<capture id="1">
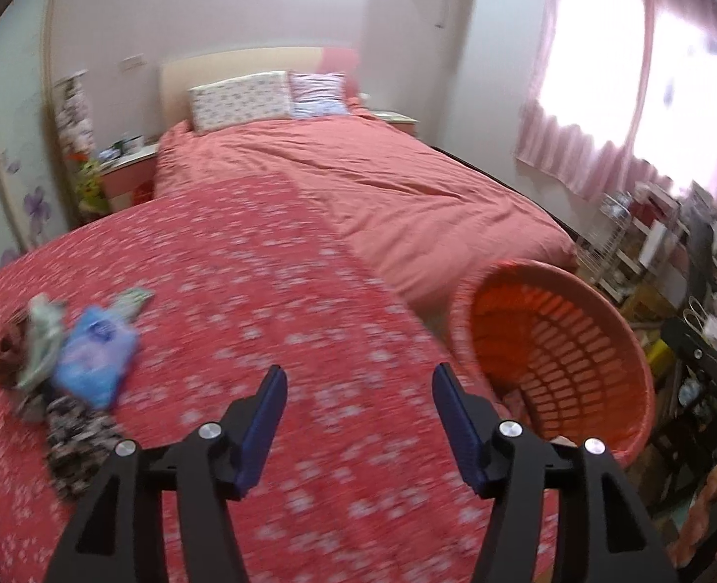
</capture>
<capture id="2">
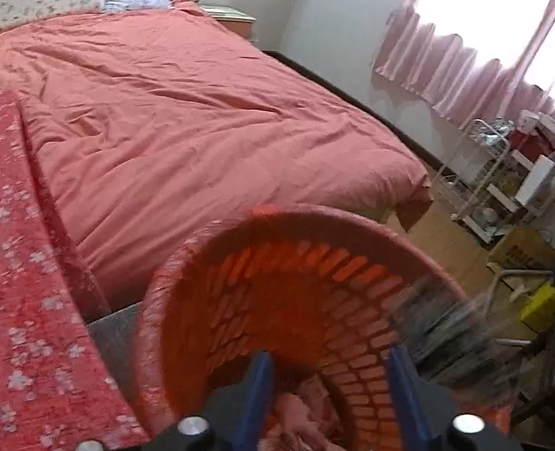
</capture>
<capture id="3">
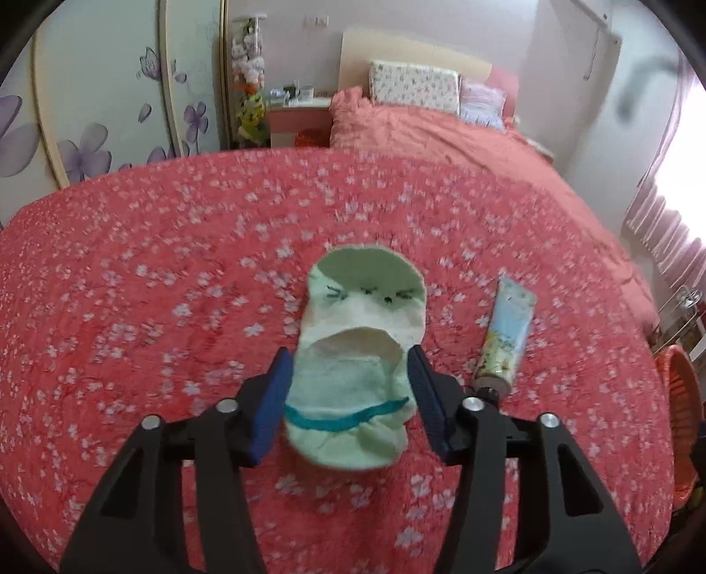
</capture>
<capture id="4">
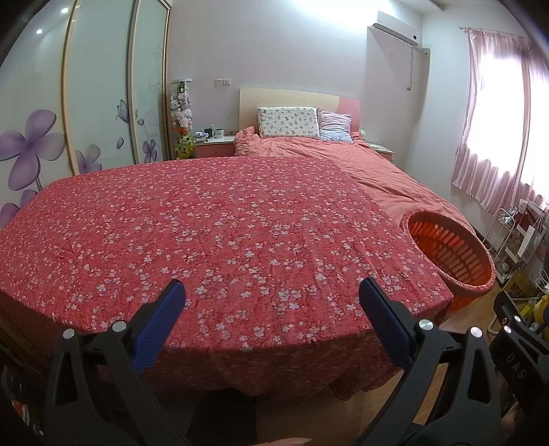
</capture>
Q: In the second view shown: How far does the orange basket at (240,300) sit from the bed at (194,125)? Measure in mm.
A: 637 mm.
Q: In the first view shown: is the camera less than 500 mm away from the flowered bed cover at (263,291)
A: Yep.
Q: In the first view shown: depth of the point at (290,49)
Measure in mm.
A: 1622 mm.
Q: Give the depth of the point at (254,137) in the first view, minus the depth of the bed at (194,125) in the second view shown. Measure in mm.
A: 593 mm.
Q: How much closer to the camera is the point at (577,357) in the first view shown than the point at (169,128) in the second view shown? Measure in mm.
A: 465 mm.
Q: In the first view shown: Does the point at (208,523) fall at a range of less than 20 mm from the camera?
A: Nope.
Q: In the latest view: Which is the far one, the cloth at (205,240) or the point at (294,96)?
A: The point at (294,96).
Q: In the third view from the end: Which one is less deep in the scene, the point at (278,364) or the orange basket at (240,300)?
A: The orange basket at (240,300).
